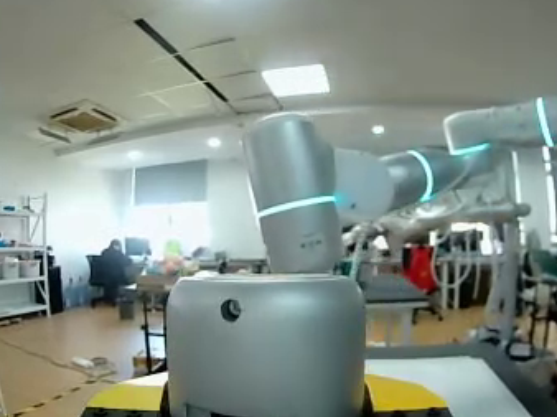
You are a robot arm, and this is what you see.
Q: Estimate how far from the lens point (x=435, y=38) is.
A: 2.46 meters
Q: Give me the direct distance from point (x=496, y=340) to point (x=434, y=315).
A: 2.02 meters
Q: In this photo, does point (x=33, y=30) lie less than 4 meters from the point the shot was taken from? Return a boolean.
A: true
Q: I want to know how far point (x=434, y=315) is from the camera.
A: 3.82 meters
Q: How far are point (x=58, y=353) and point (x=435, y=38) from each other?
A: 4.35 meters
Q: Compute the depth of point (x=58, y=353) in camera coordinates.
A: 2.57 meters
